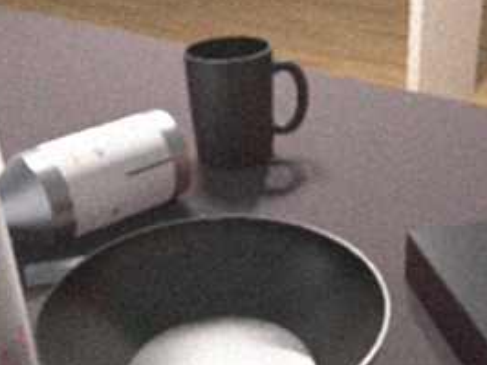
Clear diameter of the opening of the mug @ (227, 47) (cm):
6.9
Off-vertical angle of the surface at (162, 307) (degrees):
49
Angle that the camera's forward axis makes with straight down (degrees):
64
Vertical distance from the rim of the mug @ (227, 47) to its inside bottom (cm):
8.6
